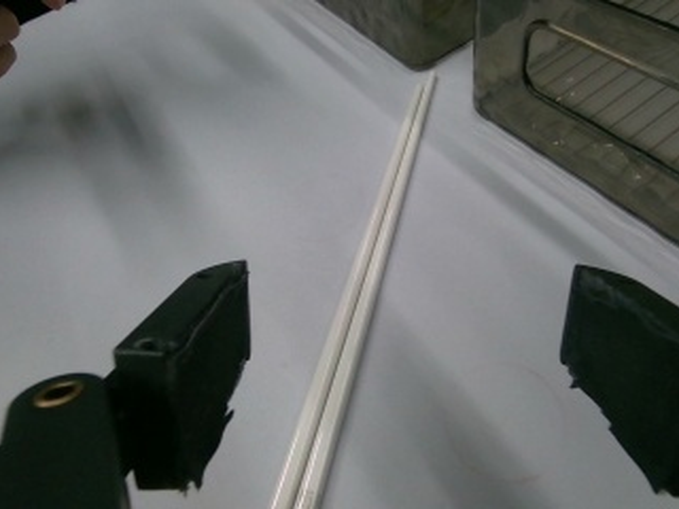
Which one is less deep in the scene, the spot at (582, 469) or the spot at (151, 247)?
the spot at (582, 469)
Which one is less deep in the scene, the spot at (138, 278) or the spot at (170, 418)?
the spot at (170, 418)
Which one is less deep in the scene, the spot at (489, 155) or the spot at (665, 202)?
the spot at (665, 202)
